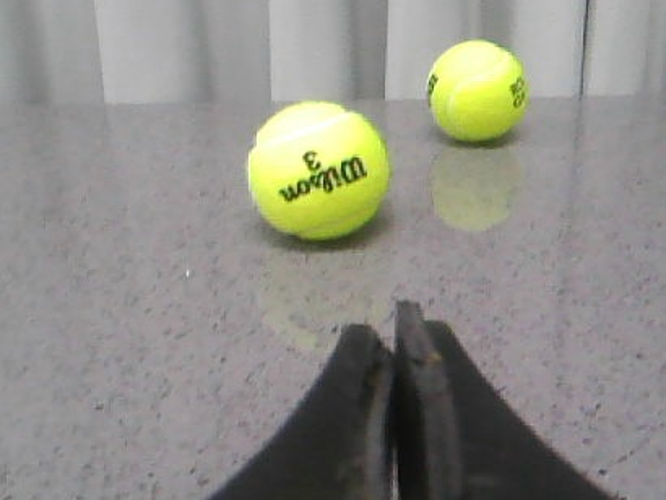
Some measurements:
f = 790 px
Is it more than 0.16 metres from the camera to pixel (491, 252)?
Yep.

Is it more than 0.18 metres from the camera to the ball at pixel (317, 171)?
Yep.

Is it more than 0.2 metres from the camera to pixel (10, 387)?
Yep.

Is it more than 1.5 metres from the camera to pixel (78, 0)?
Nope.

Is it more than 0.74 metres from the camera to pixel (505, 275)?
Nope.

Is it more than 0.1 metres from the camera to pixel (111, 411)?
Yep.

